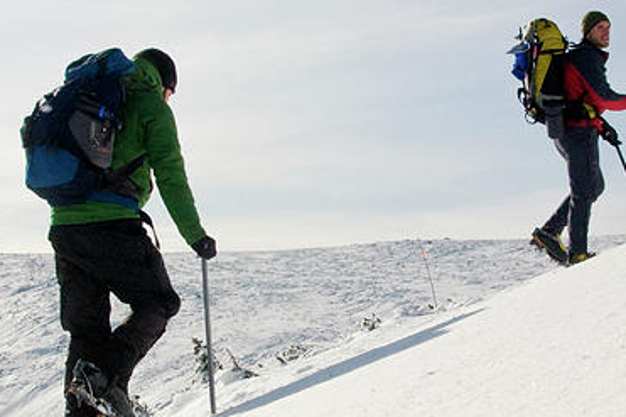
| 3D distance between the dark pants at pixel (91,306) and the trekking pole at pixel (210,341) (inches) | 21.2 |
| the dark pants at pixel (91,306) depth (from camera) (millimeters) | 4321 |
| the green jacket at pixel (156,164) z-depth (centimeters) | 423.7 |
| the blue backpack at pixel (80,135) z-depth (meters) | 4.087 |
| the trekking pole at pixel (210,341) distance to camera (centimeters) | 443.6 |
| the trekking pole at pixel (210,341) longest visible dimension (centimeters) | 67.9 |
